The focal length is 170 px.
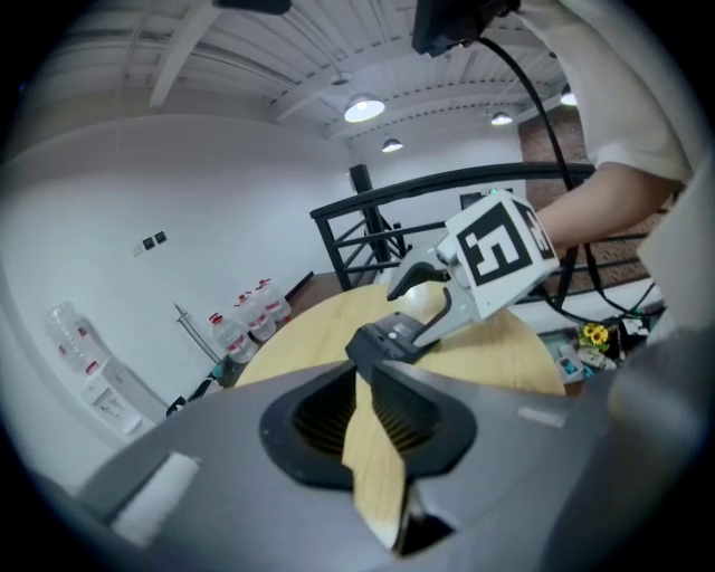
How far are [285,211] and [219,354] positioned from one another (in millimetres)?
1921

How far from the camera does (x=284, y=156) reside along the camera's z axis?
2086 mm

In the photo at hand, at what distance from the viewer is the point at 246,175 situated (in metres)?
1.568

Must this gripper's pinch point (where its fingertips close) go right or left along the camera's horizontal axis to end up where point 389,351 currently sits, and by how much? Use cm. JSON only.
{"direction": "right", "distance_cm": 4.1}

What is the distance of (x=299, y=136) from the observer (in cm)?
235.4

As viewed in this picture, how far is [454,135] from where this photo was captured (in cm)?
353.4

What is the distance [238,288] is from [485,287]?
193.2 centimetres

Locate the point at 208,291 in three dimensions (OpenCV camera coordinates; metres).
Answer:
(-1.348, 0.084, 1.236)

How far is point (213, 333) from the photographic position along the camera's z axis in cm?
119.3

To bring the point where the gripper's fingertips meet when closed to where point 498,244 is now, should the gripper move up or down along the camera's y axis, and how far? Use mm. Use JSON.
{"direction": "up", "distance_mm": 82}

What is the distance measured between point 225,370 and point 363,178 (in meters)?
2.244

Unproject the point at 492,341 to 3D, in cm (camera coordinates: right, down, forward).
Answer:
(20.8, 9.2, 21.2)

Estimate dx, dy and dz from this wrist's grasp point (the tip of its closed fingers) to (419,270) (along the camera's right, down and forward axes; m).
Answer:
(0.077, -0.068, 0.113)

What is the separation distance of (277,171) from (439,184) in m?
2.318

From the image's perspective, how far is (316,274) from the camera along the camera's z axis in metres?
2.747

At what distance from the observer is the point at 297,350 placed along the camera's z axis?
14.11 inches

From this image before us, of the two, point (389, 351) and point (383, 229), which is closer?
point (389, 351)

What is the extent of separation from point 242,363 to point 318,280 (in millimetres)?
1479

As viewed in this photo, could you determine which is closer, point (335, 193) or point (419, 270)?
point (419, 270)

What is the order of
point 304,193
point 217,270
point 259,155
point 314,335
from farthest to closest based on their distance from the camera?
point 304,193 > point 259,155 > point 217,270 > point 314,335

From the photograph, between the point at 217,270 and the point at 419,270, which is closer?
the point at 419,270

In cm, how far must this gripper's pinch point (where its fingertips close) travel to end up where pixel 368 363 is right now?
16.8

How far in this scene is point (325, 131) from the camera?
312.7 centimetres

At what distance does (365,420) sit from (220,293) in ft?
5.738

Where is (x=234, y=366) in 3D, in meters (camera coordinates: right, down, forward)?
(-1.162, 0.806, 1.285)

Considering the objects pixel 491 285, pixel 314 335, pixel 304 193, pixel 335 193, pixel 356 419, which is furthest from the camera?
pixel 335 193

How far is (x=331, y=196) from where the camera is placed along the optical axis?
3.289 m
